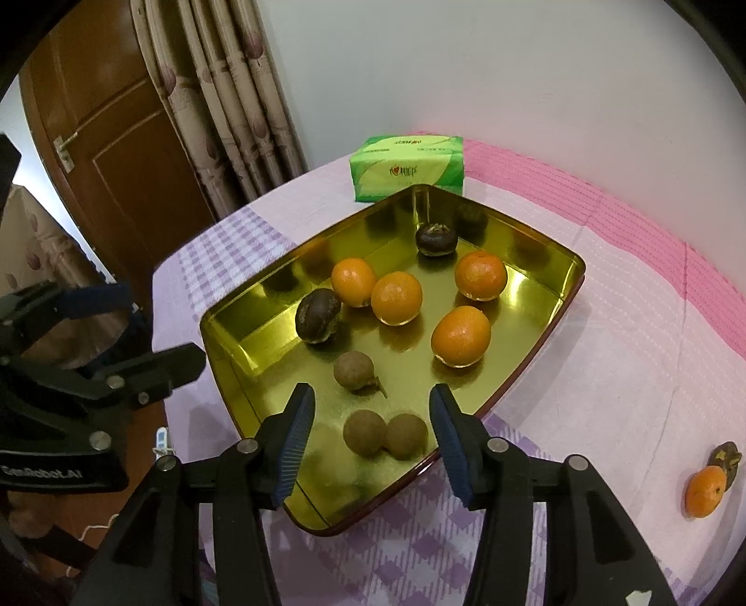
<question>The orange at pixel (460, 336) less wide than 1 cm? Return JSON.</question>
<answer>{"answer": false}</answer>
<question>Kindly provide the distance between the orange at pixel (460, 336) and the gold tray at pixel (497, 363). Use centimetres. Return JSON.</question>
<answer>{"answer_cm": 4.1}</answer>
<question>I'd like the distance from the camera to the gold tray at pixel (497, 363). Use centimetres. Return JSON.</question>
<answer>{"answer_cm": 17.8}</answer>
